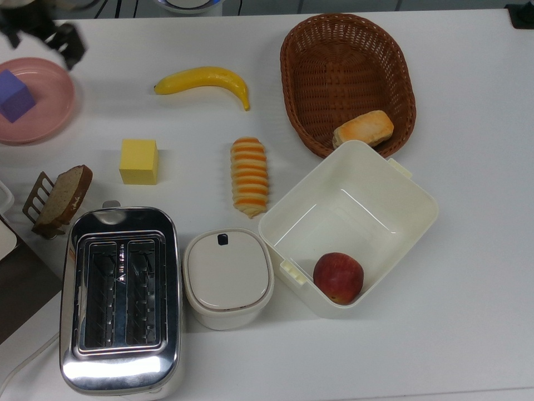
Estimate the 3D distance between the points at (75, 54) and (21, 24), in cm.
8.6
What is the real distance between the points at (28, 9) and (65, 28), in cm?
6.1
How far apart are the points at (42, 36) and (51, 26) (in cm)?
2.4
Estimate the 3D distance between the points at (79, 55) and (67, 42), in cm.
4.0
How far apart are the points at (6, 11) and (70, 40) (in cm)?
9.1
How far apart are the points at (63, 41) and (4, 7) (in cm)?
8.9
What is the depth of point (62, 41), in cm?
68.6
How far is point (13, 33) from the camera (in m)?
0.751
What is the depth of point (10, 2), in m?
0.593
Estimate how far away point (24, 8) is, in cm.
61.7
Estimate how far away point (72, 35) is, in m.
0.685
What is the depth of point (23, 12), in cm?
62.4
